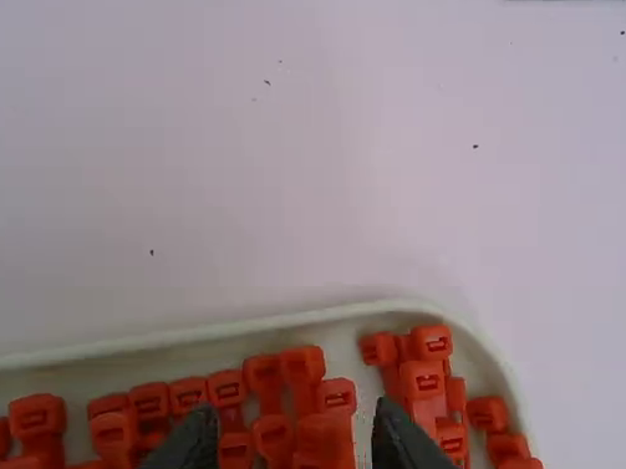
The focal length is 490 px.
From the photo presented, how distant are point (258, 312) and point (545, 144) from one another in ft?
0.377

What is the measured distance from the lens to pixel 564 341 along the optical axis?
0.502 ft

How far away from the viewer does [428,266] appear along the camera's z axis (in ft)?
0.489

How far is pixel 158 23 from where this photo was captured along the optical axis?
15.0 cm

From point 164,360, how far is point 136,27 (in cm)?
10.1

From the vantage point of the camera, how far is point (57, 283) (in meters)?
0.124

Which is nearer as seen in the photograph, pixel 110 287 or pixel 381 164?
pixel 110 287

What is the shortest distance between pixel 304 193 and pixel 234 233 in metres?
0.024

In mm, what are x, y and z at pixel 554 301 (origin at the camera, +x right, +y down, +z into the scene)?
(77, 21, 156)

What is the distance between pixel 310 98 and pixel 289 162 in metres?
0.023

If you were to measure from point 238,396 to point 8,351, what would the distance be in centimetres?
5.9

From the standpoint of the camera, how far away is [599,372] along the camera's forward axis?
153 mm

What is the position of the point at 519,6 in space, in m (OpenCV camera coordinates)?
(0.077, -0.085, 0.185)

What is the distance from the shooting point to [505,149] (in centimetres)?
16.7

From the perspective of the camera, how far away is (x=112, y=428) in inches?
4.24

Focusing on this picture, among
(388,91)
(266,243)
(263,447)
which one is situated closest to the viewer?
(263,447)

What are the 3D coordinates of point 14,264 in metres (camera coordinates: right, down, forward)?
(-0.078, 0.008, 0.123)

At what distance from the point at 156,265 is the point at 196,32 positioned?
75 mm

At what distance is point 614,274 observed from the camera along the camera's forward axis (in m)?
0.163

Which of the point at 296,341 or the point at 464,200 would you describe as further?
the point at 464,200

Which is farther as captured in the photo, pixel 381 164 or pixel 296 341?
pixel 381 164

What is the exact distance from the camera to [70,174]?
13.2cm

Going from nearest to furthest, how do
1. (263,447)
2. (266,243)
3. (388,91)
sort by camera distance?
(263,447) < (266,243) < (388,91)
